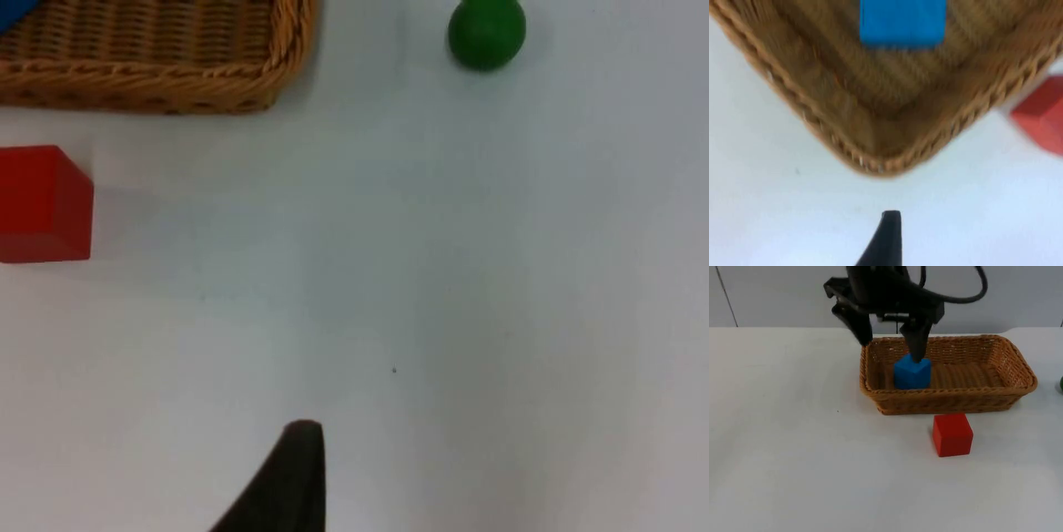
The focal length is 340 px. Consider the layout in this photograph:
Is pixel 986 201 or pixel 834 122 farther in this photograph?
pixel 986 201

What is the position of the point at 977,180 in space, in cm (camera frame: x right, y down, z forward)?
(7.4, 3.4, 28.0)

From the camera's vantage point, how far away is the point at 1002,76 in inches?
8.09

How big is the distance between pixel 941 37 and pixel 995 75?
4.3 centimetres

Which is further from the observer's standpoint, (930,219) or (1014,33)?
(930,219)

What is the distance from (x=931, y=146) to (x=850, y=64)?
94 millimetres

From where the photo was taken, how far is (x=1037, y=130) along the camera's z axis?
0.248m

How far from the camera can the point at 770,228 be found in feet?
0.908

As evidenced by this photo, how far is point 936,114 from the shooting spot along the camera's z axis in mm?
220

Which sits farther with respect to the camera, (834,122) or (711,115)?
(711,115)

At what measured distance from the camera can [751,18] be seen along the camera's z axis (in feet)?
0.696

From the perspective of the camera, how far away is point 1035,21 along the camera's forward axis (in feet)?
0.784

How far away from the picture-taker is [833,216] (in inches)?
10.95

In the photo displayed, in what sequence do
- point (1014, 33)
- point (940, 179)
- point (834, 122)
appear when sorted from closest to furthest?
point (834, 122), point (1014, 33), point (940, 179)

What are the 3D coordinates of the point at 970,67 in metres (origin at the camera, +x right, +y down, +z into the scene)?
(0.060, -0.052, 0.245)

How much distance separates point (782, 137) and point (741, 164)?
0.039 metres

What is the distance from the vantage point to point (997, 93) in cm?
20.5

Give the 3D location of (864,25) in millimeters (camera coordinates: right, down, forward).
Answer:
(-14, -65, 196)

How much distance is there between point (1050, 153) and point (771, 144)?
0.222 metres

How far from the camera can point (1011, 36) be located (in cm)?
24.4

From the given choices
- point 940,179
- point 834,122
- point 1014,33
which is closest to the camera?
point 834,122

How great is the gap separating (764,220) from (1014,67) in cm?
21.7

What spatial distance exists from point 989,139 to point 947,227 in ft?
0.265
